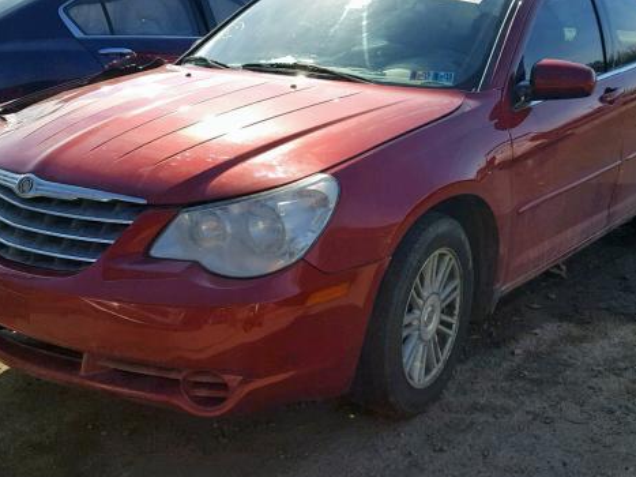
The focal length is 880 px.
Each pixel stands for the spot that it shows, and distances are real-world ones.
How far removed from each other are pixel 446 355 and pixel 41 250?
1.65 m

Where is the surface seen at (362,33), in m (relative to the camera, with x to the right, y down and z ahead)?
(0.21, -0.95, 4.08)

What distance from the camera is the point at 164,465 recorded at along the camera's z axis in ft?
10.4

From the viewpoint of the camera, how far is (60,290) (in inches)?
111

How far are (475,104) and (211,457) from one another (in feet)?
5.70

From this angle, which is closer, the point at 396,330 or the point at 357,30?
the point at 396,330

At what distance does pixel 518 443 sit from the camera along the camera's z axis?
10.8 feet

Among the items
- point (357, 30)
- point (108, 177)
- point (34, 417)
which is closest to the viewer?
point (108, 177)

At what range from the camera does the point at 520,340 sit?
4215mm

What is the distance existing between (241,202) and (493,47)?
1611mm

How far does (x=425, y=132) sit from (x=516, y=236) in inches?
31.4

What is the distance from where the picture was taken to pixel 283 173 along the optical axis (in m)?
2.87

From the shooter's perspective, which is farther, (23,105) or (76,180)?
(23,105)

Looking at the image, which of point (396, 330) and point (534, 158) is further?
point (534, 158)

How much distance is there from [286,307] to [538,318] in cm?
213

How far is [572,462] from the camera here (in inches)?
125

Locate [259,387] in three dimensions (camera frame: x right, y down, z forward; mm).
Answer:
(-189, 481, 2833)

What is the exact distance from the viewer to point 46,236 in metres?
2.98

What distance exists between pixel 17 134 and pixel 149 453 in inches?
53.0

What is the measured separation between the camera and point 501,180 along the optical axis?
11.8 ft

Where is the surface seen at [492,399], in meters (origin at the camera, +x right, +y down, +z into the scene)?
(0.72, 0.66, 3.62)

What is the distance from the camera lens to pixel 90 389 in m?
2.91

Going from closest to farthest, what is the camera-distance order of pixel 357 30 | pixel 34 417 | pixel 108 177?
pixel 108 177 → pixel 34 417 → pixel 357 30
